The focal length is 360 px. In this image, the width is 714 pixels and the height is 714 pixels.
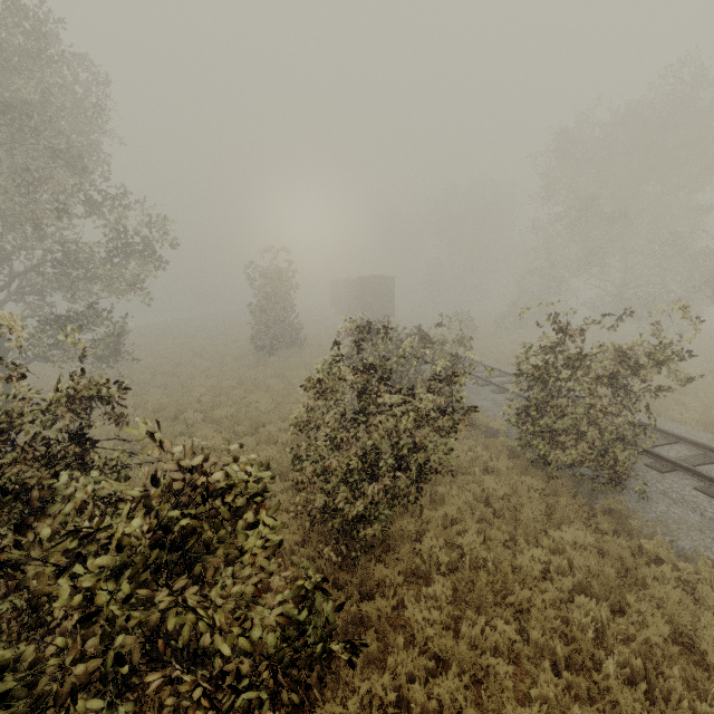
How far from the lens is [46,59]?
10.5 m

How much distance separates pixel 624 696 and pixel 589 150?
3276 centimetres

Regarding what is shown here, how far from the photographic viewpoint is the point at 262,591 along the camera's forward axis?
10.9ft

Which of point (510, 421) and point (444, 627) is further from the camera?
point (510, 421)

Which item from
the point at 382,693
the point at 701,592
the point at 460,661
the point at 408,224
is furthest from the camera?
the point at 408,224

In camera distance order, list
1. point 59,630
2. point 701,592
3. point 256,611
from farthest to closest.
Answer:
1. point 701,592
2. point 59,630
3. point 256,611

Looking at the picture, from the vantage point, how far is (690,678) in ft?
15.2

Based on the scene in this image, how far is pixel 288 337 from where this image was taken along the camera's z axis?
26.3m

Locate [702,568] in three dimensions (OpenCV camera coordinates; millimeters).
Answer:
(5520, 3380, 5707)

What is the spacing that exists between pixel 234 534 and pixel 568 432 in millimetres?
7172

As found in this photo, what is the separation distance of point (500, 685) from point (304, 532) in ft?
13.4

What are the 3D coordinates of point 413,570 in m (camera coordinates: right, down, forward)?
(1.02, 3.88, 6.48)

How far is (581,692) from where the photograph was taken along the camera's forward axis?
452 cm

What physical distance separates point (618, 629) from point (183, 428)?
12470 millimetres

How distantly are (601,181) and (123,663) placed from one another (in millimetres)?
30204

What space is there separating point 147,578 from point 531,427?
707 cm

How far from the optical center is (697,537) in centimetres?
641

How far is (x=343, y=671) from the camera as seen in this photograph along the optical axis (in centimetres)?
481

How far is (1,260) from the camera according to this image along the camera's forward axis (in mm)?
13016

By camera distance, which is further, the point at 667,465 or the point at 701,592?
the point at 667,465

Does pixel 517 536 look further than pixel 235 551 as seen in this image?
Yes

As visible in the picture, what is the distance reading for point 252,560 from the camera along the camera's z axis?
376cm
